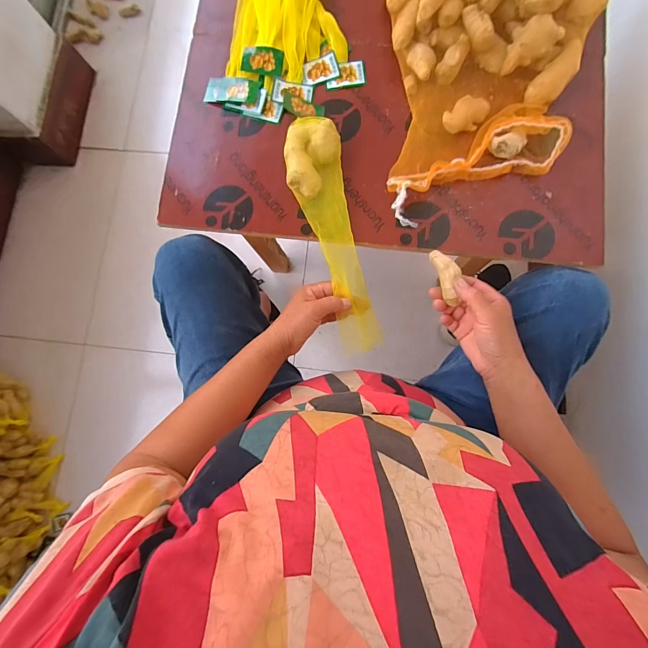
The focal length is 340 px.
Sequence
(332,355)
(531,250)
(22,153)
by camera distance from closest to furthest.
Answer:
1. (531,250)
2. (332,355)
3. (22,153)

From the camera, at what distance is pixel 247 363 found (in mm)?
399

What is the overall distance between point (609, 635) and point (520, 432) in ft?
0.727

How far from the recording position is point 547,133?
1.488ft

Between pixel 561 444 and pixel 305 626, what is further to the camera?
pixel 561 444

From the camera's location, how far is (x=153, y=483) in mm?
269

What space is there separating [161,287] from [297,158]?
25.1 cm

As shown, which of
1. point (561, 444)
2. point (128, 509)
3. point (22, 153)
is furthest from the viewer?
point (22, 153)

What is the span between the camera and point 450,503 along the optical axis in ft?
0.721

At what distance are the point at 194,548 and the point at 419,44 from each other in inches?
23.86

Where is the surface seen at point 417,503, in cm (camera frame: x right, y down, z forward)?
(6.0, 11.5, 21.7)

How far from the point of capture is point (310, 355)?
0.900 metres

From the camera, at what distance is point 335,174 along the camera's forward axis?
1.483 feet

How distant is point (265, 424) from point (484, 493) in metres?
0.164

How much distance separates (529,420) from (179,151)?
22.38 inches

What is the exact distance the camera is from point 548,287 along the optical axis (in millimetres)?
431

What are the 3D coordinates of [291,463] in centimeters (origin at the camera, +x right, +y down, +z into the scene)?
(-2.2, 9.5, 23.2)

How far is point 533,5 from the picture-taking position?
42.3 centimetres

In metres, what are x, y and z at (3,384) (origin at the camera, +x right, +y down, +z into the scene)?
(-0.855, 0.160, 0.904)

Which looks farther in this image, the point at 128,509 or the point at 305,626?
the point at 128,509

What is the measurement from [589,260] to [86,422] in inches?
45.63

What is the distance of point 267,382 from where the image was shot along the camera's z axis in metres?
0.423
